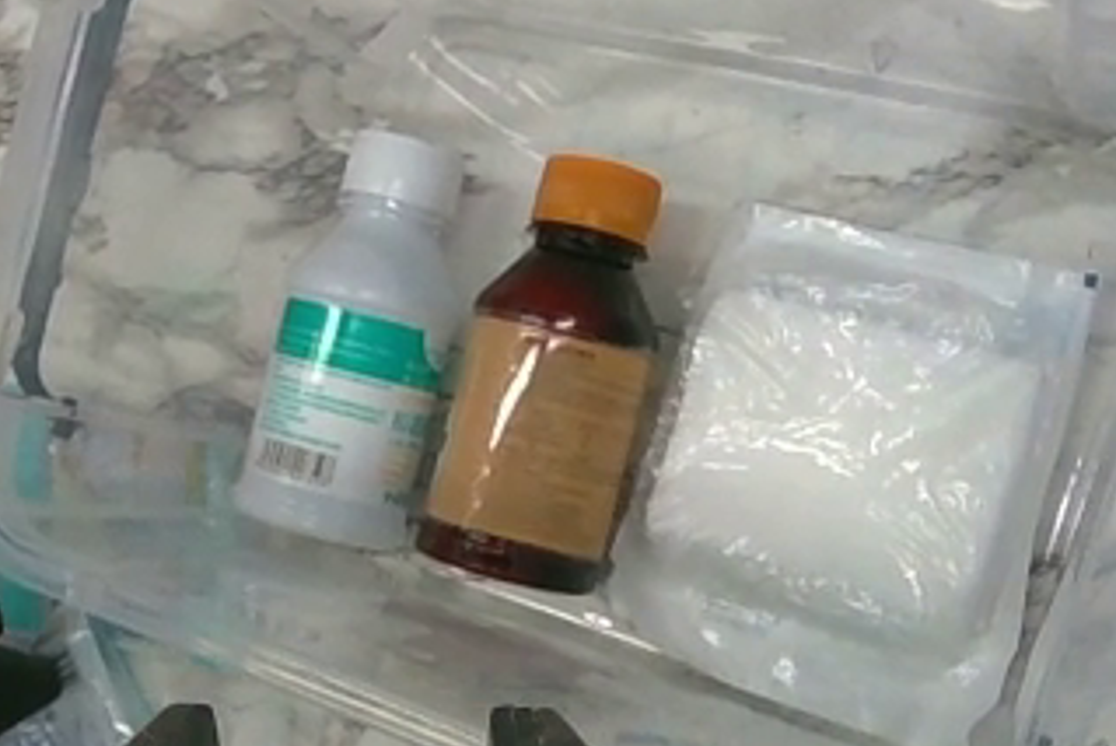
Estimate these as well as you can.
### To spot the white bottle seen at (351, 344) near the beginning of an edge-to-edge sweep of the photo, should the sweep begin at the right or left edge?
Left

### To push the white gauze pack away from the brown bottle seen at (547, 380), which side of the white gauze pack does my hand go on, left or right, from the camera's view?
Left

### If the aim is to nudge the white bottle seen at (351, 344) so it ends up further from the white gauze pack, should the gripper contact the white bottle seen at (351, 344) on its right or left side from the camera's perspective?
Right

